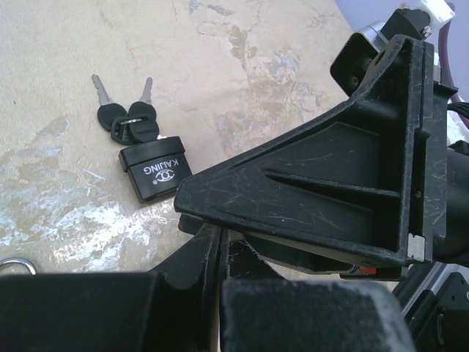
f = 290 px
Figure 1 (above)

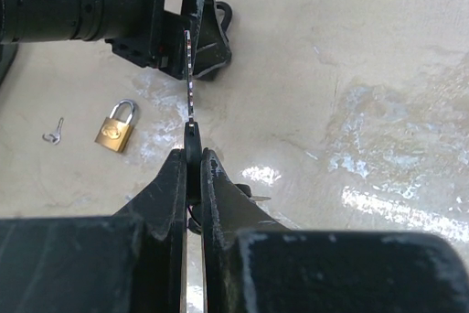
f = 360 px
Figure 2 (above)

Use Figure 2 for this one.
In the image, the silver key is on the left.
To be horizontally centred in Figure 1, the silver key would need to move right.
